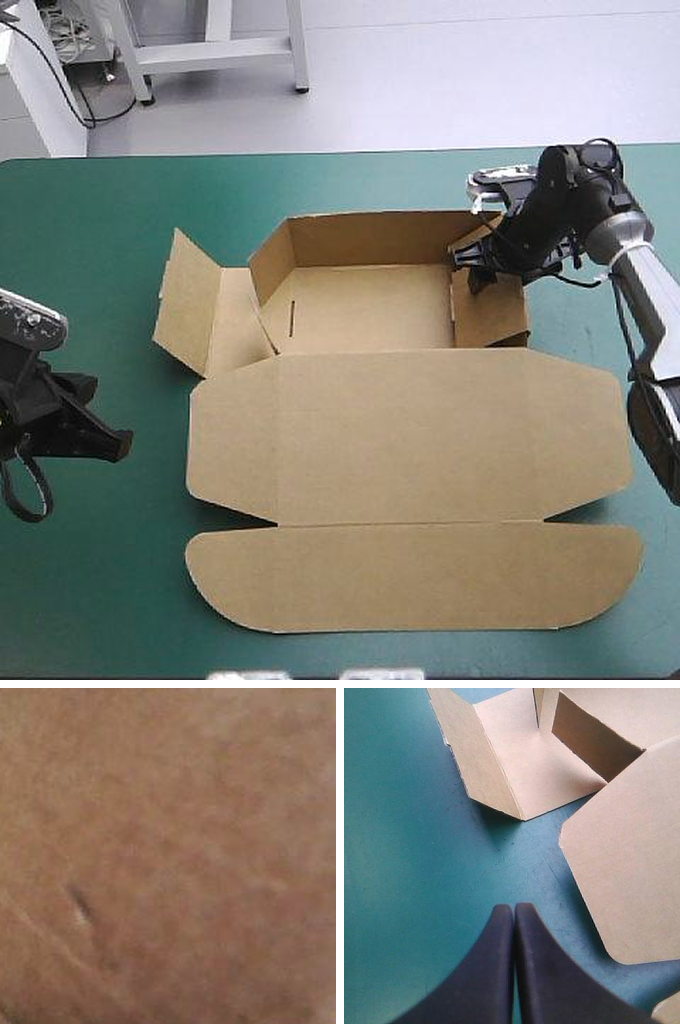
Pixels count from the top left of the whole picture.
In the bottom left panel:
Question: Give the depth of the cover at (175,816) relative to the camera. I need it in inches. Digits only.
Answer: 3.7

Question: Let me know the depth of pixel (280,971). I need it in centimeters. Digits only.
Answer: 8.0

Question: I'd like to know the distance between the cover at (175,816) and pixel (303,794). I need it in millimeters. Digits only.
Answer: 18

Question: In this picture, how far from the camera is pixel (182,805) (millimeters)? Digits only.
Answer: 92

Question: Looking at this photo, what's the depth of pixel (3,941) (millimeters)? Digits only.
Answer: 122

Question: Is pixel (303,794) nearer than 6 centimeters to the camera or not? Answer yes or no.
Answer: no

